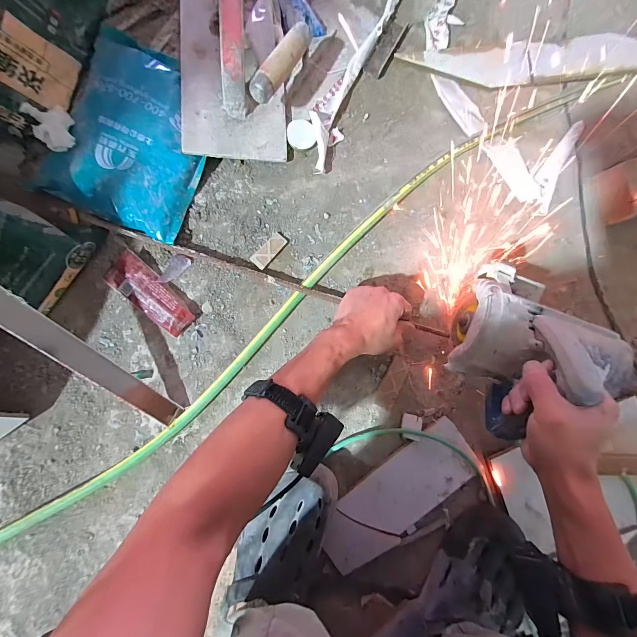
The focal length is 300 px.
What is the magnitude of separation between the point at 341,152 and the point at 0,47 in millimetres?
434

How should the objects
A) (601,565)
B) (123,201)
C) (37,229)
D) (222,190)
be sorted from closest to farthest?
(601,565)
(37,229)
(123,201)
(222,190)

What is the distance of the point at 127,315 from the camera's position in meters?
0.434

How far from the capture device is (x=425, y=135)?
489 millimetres

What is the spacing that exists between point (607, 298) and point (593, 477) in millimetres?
364

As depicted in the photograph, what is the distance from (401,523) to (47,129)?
706 mm

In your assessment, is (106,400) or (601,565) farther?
(106,400)

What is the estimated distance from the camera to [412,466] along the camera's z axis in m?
0.453

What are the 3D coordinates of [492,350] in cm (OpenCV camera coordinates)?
(21.4, 4.0, 36.9)

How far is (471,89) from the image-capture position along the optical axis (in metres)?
0.511

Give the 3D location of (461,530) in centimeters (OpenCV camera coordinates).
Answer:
(21.9, 32.4, 46.1)

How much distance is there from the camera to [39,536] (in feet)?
1.329

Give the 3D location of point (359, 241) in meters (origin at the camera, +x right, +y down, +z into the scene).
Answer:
(0.065, -0.120, 0.474)

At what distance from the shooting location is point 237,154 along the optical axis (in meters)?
0.437

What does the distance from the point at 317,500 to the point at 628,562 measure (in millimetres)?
306

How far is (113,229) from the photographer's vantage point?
1.390 feet

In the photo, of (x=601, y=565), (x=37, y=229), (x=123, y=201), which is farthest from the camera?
(x=123, y=201)

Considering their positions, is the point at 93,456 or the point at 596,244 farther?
the point at 596,244

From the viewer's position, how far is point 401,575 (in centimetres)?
46.2

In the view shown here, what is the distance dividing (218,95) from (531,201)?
51.1 cm

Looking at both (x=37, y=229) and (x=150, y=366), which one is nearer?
(x=37, y=229)

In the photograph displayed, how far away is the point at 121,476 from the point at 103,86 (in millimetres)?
535

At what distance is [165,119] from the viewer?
413 mm
